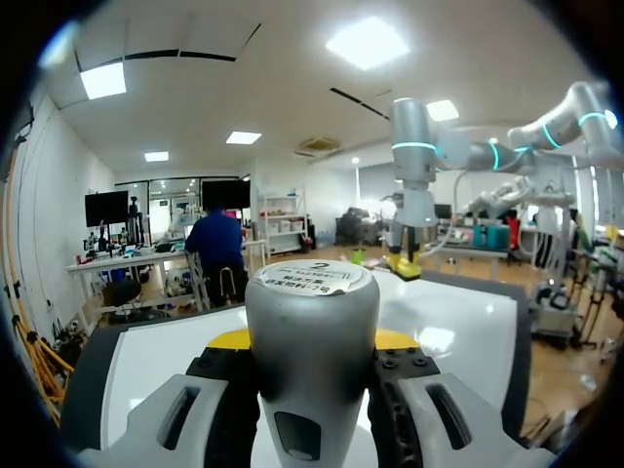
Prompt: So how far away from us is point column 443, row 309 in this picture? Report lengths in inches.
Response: 16.9 in

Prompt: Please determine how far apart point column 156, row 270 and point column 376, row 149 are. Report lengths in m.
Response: 5.888 m

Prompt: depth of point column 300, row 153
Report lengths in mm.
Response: 4926 mm

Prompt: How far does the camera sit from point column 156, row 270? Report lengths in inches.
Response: 142.9 in

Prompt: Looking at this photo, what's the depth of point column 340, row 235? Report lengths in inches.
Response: 234.6 in

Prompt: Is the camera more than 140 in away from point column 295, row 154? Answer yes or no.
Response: yes

